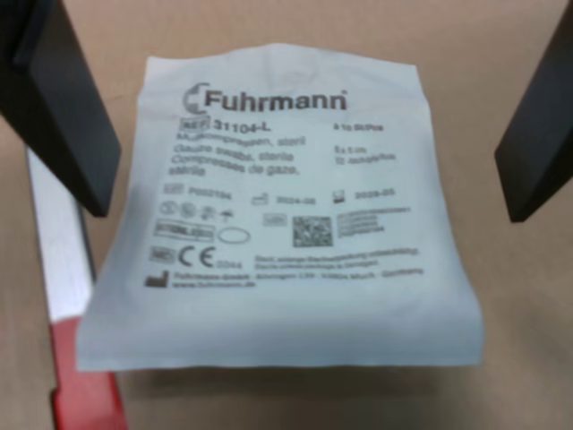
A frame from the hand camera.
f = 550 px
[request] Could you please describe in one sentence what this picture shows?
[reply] A white Fuhrmann packet of sterile gauze swabs sits between two dark gripper fingers above a brown surface, with a red and white strip at the left.
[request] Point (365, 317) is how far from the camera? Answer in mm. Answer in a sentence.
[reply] Point (365, 317) sits 100mm from the camera.
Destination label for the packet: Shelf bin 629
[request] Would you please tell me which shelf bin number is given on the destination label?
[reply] The destination label gives shelf bin 629.
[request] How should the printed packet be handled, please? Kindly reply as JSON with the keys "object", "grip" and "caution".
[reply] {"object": "white gauze packet", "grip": "gentle pinch on the sides", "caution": "avoid tearing or puncturing the wrapper"}
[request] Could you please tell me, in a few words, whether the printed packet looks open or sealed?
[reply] It looks sealed.
